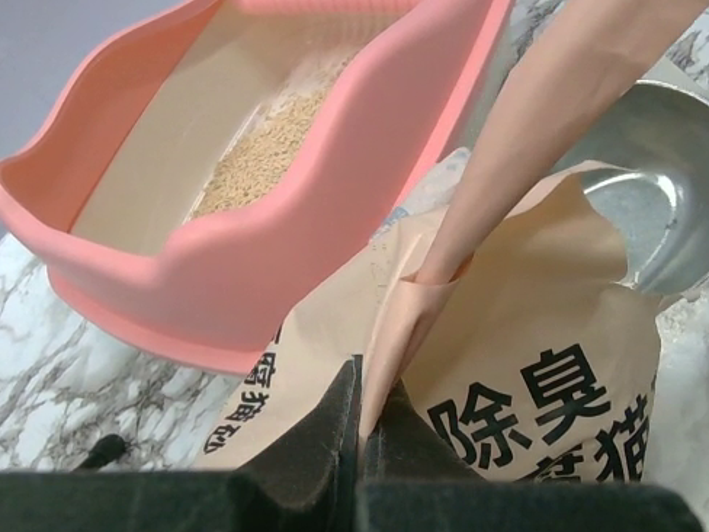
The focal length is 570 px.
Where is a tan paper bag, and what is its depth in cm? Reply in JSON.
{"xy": [529, 372], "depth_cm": 15.5}
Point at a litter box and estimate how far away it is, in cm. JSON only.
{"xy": [378, 51], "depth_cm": 29.3}
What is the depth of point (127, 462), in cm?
42.2
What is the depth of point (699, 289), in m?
0.325
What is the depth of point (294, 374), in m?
0.159
